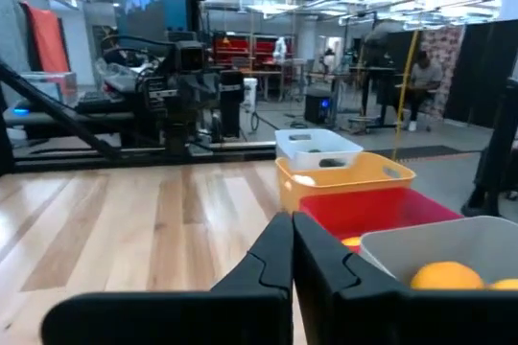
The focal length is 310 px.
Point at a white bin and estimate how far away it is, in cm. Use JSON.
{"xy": [298, 144], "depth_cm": 76.5}
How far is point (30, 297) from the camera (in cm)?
32.2
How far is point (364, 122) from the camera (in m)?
4.956
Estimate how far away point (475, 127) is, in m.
5.451
